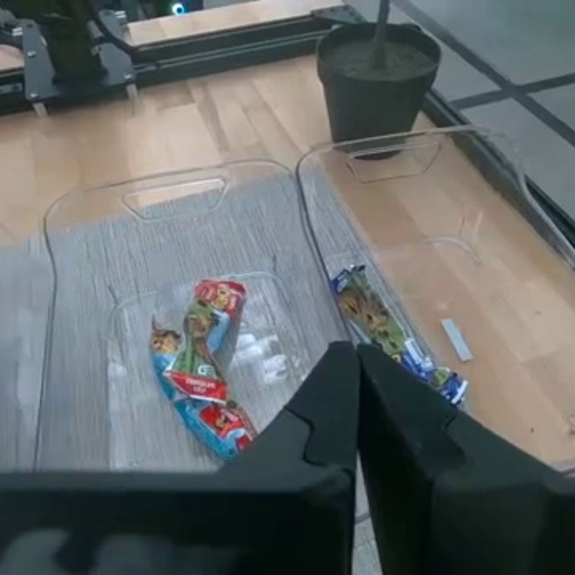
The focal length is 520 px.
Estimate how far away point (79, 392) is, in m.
0.373
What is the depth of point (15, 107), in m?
0.603
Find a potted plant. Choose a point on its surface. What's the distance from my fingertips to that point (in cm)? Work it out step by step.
Where the fingertips would meet: pixel (353, 372), depth ≈ 10.9 cm
Potted plant: pixel (379, 56), depth ≈ 50.5 cm
Forward = object depth - fingertip depth = 50.5 - 10.9 = 39.6 cm
Right of the fingertips ≈ 6.4 cm
Down from the fingertips ≈ -24.0 cm
Total distance = sqrt(forward^2 + right^2 + down^2) = sqrt(39.6^2 + 6.4^2 + (-24.0)^2) = 46.7 cm
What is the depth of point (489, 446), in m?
0.064
